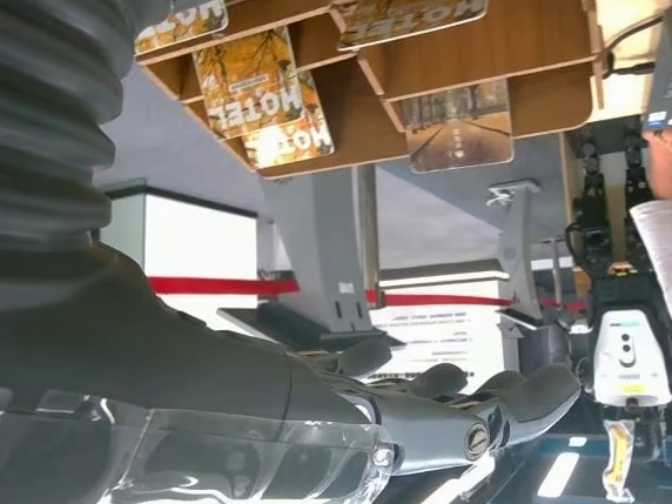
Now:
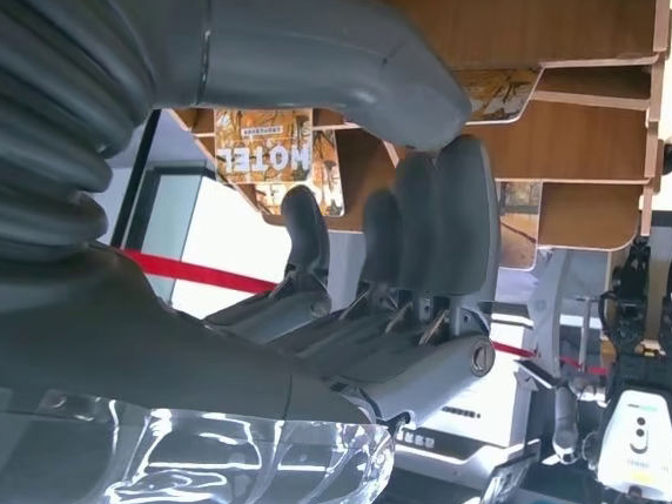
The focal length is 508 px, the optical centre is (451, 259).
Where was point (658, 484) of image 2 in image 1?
[651, 391]
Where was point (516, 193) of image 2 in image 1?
[485, 96]
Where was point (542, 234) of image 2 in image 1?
[514, 127]
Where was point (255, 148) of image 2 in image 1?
[245, 100]
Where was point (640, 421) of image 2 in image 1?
[625, 337]
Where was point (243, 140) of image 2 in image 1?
[232, 95]
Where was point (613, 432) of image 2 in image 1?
[602, 353]
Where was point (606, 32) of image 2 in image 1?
out of view
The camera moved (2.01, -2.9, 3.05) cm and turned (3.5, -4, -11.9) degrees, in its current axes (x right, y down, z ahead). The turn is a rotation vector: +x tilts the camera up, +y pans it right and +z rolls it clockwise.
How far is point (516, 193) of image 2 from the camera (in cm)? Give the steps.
Match in image 1: (485, 96)
Lens distortion: small
Without the rotation = (485, 96) rotated by (-3.5, 4, 11.9) degrees = (549, 142)
Shift in y = 142 - 193 = -51 px
Pixels from centre = 142 - 259 = -117 px
Depth = (focal length · move down - pixels from centre · move ahead) / shift = (508 · (-2.9) - (-117) · 3.05) / (-51) = (-1473.2 - (-356.85)) / (-51) = -1116.35 / (-51) = 21.9 cm
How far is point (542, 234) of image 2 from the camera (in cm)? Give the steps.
Match in image 1: (514, 127)
Lens distortion: small
Without the rotation = (514, 127) rotated by (-3.5, 4, 11.9) degrees = (572, 177)
Shift in y = 177 - 234 = -57 px
Pixels from centre = 177 - 259 = -82 px
Depth = (focal length · move down - pixels from centre · move ahead) / shift = (508 · (-2.9) - (-82) · 3.05) / (-57) = (-1473.2 - (-250.1)) / (-57) = -1223.1 / (-57) = 21.5 cm
